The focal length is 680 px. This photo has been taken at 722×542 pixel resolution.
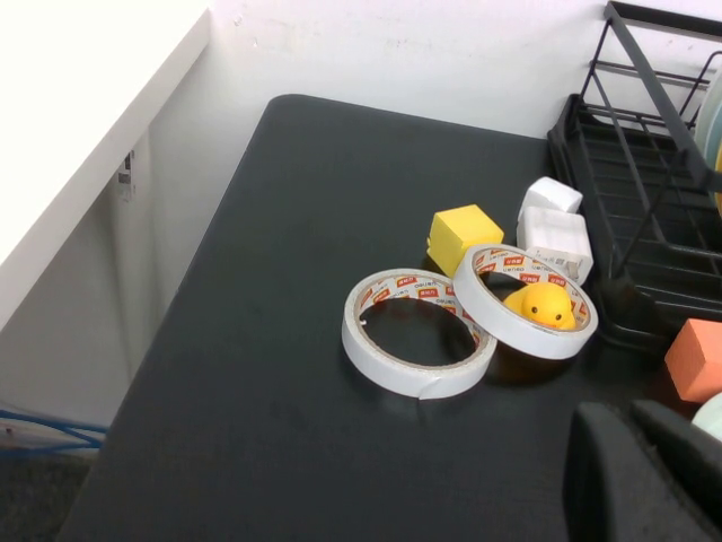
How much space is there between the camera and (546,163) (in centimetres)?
63.7

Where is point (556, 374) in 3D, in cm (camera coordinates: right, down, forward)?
(12.4, 5.9, 42.5)

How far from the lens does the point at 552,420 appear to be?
1.295ft

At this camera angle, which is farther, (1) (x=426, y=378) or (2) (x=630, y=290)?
(2) (x=630, y=290)

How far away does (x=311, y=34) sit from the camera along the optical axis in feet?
2.159

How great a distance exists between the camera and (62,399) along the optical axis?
103.6cm

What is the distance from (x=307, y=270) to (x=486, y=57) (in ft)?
1.044

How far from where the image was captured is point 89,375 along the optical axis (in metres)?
0.992

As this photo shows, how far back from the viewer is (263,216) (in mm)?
508

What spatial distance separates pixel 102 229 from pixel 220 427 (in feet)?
1.737

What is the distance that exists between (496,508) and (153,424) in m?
0.179

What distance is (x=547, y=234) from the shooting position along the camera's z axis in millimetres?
489

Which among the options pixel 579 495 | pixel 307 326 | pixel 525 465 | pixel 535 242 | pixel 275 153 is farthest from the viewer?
pixel 275 153

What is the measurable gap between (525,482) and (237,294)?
207mm

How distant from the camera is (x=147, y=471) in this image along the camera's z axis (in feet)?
1.085

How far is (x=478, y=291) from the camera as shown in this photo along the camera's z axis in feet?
1.369

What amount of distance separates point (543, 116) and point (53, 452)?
929 mm

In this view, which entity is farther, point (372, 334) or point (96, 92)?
point (96, 92)

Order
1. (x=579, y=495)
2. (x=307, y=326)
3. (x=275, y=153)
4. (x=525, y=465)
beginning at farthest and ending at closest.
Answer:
(x=275, y=153), (x=307, y=326), (x=525, y=465), (x=579, y=495)

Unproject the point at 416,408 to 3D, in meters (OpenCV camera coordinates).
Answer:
(0.034, 0.073, 0.386)

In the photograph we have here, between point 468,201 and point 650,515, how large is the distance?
0.502 meters

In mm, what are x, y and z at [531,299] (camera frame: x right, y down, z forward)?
(109, 12, 426)

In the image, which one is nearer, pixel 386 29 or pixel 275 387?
pixel 275 387
